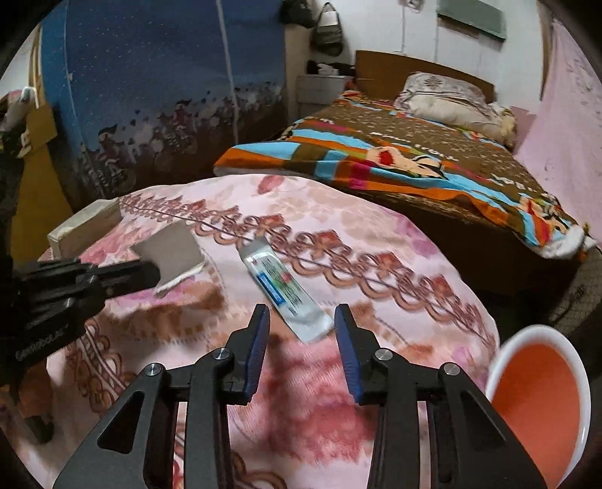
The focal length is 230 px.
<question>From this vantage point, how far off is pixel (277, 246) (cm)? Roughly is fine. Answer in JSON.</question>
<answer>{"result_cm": 17}</answer>
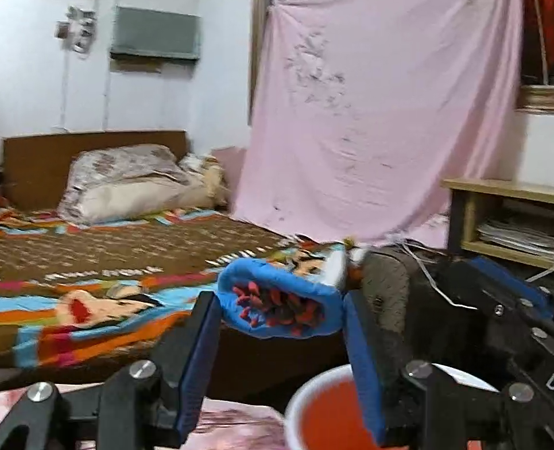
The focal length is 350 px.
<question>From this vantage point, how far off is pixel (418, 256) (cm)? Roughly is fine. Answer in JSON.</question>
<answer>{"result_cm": 90}</answer>
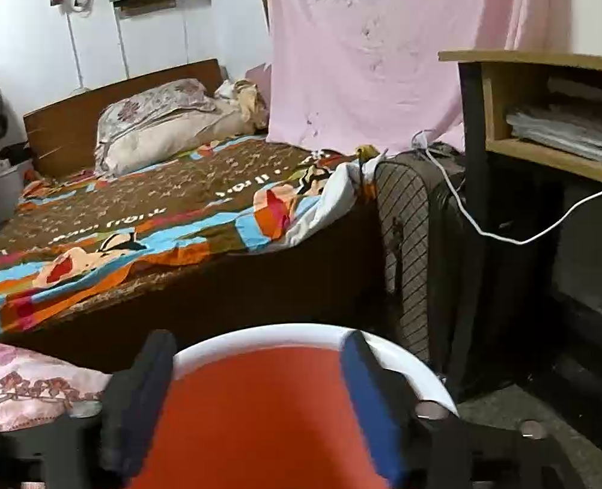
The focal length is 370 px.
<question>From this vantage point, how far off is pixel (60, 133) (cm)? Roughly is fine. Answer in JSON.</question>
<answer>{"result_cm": 198}</answer>
